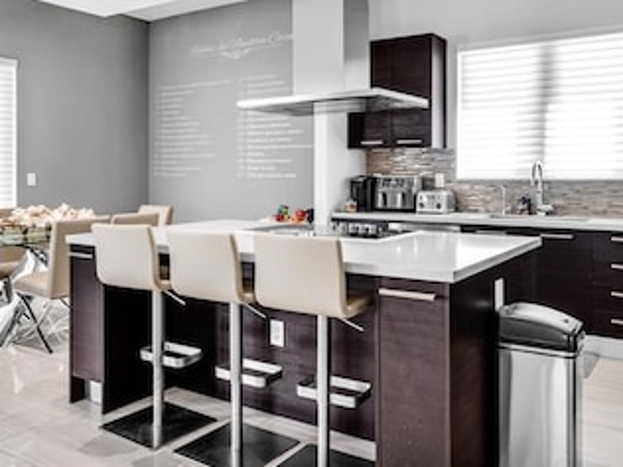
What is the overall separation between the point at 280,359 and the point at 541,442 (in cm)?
126

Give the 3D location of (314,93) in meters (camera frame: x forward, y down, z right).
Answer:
(3.58, -0.84, 0.02)

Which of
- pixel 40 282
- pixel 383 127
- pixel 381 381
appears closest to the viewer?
pixel 381 381

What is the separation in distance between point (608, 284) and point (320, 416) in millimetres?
2551

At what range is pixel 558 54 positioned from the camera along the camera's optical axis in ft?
15.2

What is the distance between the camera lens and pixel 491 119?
16.4 feet

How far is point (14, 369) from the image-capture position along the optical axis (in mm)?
4045

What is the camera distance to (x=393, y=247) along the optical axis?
278cm

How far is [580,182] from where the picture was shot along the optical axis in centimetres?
468

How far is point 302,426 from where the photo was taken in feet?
10.3

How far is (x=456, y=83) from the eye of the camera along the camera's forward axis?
515 centimetres

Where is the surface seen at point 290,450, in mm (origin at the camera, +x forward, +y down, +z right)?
(2871, 981, -95)

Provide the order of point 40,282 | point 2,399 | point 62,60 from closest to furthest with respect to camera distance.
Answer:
point 2,399 → point 40,282 → point 62,60

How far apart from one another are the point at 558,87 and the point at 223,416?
137 inches

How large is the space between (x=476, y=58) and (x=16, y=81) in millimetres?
4433

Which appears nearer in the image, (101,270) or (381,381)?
(381,381)

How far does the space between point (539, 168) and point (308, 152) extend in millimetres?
2286

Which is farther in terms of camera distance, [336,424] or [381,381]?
[336,424]

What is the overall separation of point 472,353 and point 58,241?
3.04m

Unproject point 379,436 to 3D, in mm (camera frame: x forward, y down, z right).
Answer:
(2366, 758, 256)

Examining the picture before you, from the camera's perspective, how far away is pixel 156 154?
7.39 meters

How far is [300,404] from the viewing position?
10.3ft

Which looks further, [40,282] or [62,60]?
[62,60]
